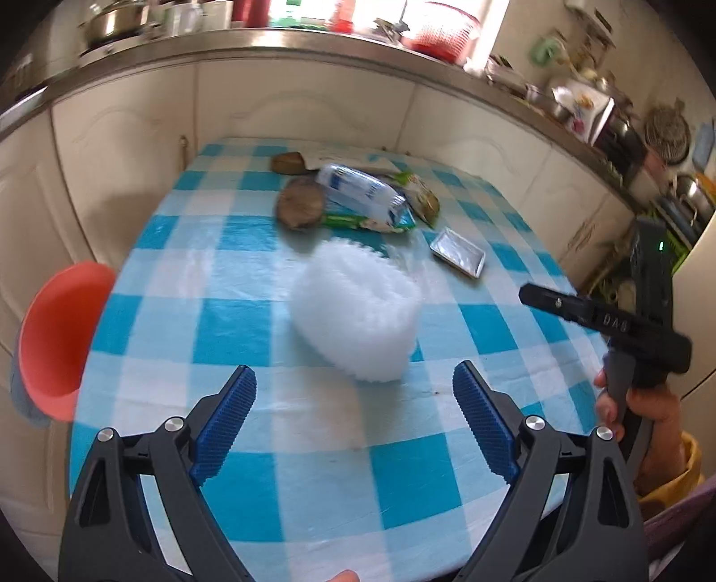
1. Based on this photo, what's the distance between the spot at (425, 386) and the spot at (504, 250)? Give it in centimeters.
26.8 cm
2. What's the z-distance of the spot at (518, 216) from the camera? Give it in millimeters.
457 mm
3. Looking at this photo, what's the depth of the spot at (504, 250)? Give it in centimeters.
35.1 cm
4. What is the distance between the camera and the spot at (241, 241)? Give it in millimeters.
241 mm
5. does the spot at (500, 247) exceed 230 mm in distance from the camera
yes
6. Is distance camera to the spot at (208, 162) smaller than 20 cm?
no
